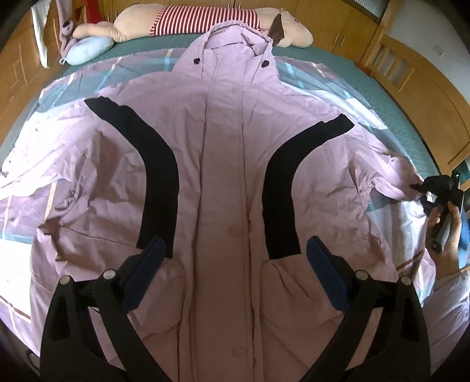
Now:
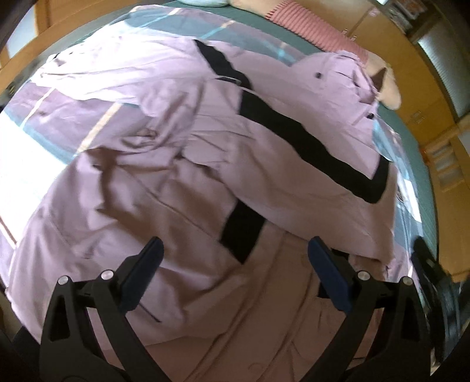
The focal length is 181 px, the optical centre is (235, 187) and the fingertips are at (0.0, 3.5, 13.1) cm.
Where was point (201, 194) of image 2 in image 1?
[114, 217]
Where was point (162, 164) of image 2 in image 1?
[84, 210]
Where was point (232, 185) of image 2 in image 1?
[133, 198]
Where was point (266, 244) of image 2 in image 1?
[183, 232]
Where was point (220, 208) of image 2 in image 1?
[131, 221]
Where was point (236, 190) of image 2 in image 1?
[139, 200]
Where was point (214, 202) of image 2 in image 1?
[125, 218]
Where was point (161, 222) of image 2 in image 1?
[93, 250]
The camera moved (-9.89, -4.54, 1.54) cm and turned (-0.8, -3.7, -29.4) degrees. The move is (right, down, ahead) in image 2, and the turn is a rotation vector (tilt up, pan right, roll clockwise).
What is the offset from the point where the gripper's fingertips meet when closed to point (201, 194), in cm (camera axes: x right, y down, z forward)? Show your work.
In image 1: (114, 217)
Lens distortion: too large to triangulate
Depth by eye ≈ 17.5 cm
Right of the camera = (x - centre x) * depth / focal length = (201 - 235) * 17.5 / 181 = -3.3 cm
Down from the camera = (y - centre y) * depth / focal length = (194 - 187) * 17.5 / 181 = 0.7 cm
From the fingertips = (right, down, depth) - fingertips = (-3.3, 0.7, 17.5) - (0.0, 3.5, 13.1) = (-3.3, -2.8, 4.4) cm
Is that point where the fingertips would close? no
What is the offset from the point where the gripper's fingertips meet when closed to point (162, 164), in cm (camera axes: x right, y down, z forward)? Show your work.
In image 1: (84, 210)
Lens distortion: too large to triangulate
Depth by eye ≈ 16.4 cm
Right of the camera ≈ -7.1 cm
Down from the camera ≈ -2.2 cm
From the fingertips = (right, down, depth) - fingertips = (-7.1, -2.2, 16.4) - (0.0, 3.5, 13.1) = (-7.1, -5.7, 3.3) cm
Is that point where the fingertips would close? no
